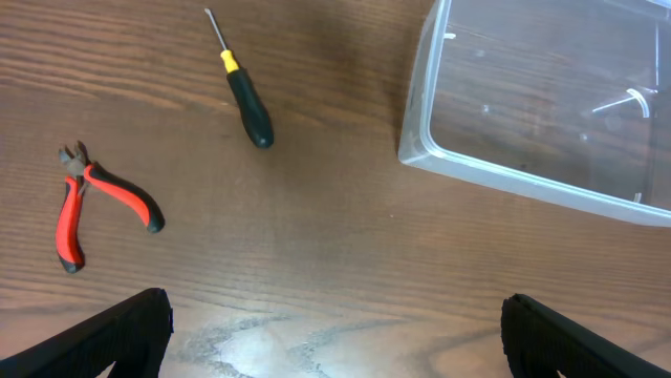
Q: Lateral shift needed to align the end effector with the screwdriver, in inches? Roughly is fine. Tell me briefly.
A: Close to 3 inches left.
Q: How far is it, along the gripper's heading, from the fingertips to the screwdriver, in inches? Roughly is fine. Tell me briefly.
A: Estimated 9 inches.
